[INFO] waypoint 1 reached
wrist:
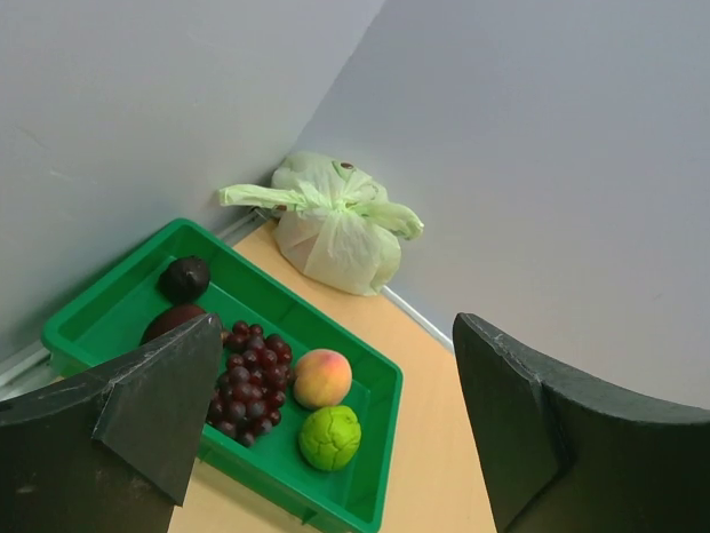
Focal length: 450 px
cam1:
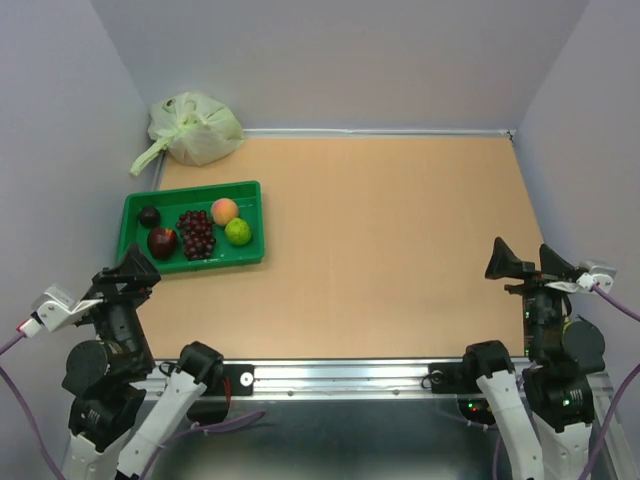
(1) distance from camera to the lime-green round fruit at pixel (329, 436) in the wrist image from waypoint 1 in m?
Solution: 0.490 m
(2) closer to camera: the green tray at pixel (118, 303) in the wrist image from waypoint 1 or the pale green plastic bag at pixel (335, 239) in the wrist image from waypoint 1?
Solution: the green tray
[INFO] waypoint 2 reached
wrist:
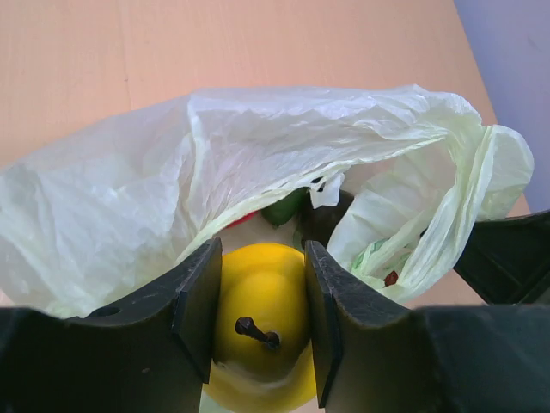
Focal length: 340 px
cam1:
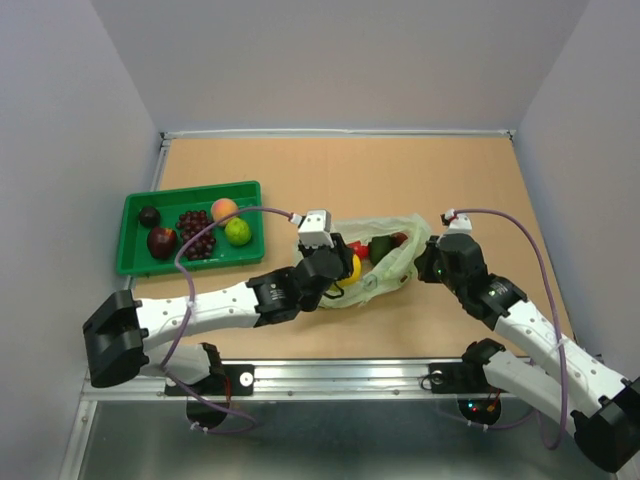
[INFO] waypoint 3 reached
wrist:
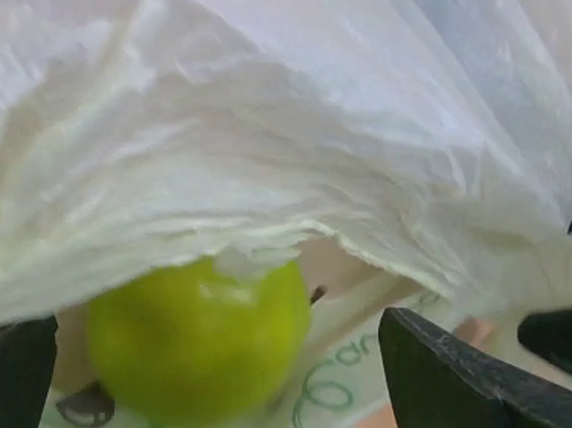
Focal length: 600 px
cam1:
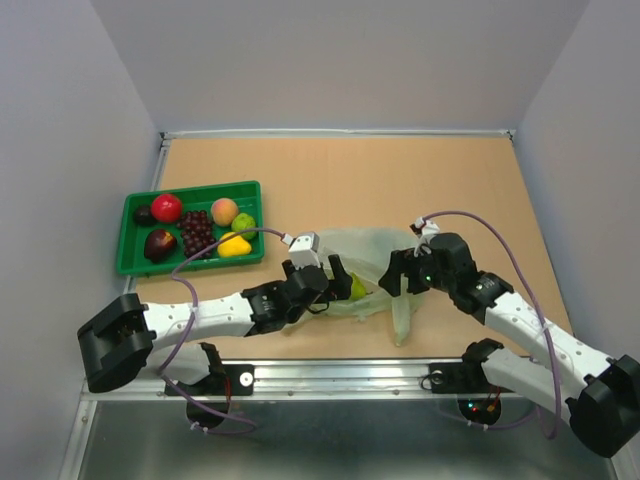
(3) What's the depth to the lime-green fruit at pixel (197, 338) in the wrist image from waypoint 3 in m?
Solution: 0.174 m
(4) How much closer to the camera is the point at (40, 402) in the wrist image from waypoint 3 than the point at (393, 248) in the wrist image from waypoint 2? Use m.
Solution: 0.099 m
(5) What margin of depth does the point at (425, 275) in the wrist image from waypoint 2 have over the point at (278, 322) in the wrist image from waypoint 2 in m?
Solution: 0.104 m
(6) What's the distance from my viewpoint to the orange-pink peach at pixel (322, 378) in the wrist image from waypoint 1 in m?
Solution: 0.533 m
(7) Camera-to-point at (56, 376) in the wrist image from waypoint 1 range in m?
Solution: 0.428 m
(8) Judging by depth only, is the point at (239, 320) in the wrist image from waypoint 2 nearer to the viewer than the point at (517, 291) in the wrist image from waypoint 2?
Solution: yes
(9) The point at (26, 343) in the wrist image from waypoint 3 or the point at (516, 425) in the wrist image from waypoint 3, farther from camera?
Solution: the point at (26, 343) in the wrist image from waypoint 3
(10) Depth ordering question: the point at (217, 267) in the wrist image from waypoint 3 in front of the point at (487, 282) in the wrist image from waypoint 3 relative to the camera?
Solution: yes
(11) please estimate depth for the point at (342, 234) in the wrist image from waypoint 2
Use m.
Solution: 0.248 m
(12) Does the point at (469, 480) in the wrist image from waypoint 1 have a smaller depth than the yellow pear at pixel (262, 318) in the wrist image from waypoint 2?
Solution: no
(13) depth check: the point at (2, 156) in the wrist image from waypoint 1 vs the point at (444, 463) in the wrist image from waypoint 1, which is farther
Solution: the point at (444, 463) in the wrist image from waypoint 1
